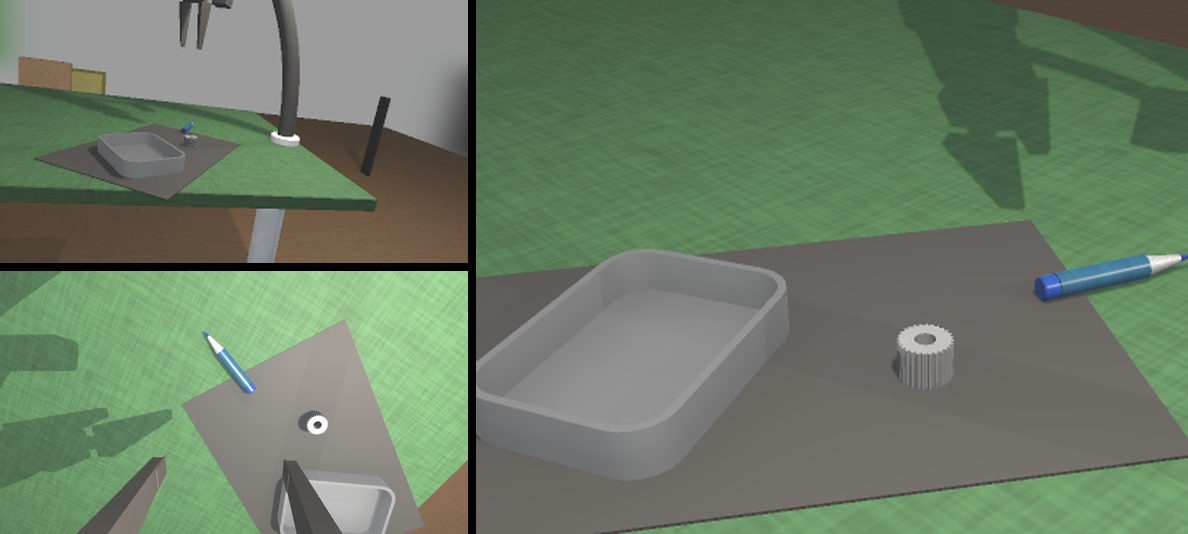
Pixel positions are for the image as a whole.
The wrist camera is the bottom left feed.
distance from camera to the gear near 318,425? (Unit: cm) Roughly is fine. 36 centimeters
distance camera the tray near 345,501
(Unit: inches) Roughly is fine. 16 inches
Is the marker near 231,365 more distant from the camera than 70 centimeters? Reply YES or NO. NO
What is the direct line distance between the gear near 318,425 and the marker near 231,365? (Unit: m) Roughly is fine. 0.16 meters
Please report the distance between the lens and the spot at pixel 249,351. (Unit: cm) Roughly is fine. 35 centimeters
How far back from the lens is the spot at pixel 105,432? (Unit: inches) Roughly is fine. 16 inches
